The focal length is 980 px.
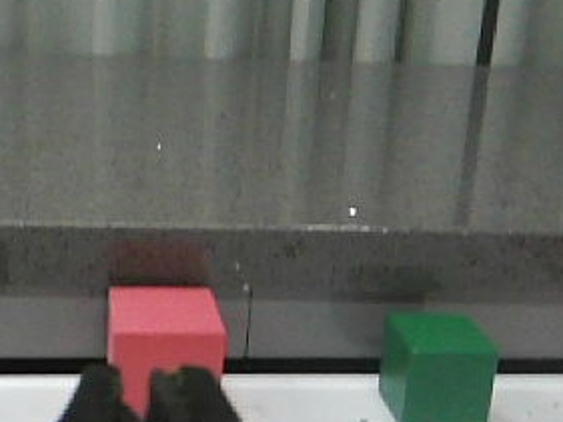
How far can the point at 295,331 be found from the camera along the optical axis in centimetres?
60.6

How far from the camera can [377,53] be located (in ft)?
4.08

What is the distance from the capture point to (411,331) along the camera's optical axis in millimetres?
571

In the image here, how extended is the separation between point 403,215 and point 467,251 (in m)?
0.04

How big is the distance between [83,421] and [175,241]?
0.47 metres

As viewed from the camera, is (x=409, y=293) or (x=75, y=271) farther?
(x=409, y=293)

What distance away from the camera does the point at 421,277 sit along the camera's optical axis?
0.61 meters

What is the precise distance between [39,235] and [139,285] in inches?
2.63

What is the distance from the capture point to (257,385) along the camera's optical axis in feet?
1.95

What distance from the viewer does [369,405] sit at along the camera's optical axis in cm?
58.4

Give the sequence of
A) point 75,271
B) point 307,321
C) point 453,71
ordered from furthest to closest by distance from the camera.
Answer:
point 453,71 > point 307,321 > point 75,271

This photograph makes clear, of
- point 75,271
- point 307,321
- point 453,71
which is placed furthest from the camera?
point 453,71

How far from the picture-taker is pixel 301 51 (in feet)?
3.97

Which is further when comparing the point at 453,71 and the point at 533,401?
the point at 453,71

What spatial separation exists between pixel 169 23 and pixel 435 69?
0.32 m

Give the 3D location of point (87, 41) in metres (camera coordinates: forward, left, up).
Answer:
(1.160, 0.232, 0.205)

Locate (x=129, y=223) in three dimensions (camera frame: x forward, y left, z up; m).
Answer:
(0.566, 0.088, -0.007)

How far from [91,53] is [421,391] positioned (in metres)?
0.74

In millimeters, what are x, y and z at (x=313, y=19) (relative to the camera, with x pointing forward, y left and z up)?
(1206, -38, 233)

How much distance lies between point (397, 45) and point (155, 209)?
746 mm

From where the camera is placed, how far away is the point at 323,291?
0.60m

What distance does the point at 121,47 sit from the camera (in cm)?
116.6
